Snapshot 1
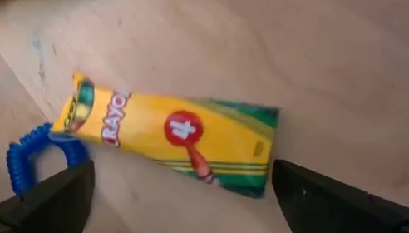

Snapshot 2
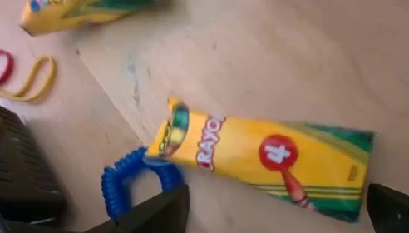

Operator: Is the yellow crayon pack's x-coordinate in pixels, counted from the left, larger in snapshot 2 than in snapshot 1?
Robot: Yes
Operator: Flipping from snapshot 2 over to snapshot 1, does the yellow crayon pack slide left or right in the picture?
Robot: Left
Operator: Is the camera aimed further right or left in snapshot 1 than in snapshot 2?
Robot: Right
